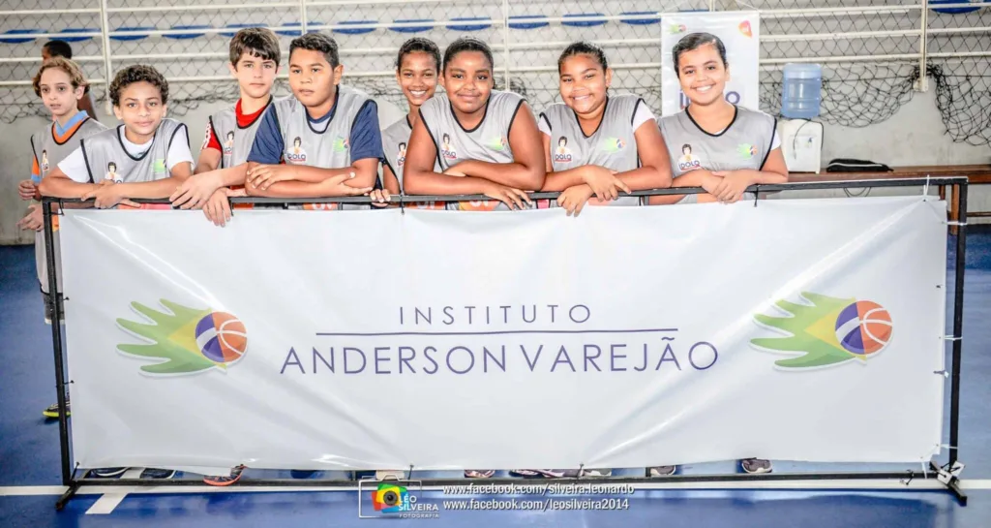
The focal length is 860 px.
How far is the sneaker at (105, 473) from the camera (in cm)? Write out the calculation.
Edges: (88, 473), (125, 471)
Actual size parallel to the image plane ≈ 15.3 cm
Size in the image = √((125 - 88)² + (473 - 471)²) = 37 px
Distance = focal length × actual size / size in the image = 860 × 15.3 / 37 = 355.6 cm
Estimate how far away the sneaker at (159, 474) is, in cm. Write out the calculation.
Edges: (141, 472), (174, 475)
Actual size parallel to the image plane ≈ 13.7 cm
Size in the image = √((174 - 141)² + (475 - 472)²) = 33 px
Distance = focal length × actual size / size in the image = 860 × 13.7 / 33 = 357.0 cm
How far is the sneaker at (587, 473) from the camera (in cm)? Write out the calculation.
Edges: (562, 473), (612, 473)
Actual size parallel to the image plane ≈ 19.3 cm
Size in the image = 612 - 562 = 50 px
Distance = focal length × actual size / size in the image = 860 × 19.3 / 50 = 332.0 cm
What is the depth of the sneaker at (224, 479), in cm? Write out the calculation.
Edges: (202, 480), (245, 467)
Actual size parallel to the image plane ≈ 17.2 cm
Size in the image = √((245 - 202)² + (480 - 467)²) = 45 px
Distance = focal length × actual size / size in the image = 860 × 17.2 / 45 = 328.7 cm
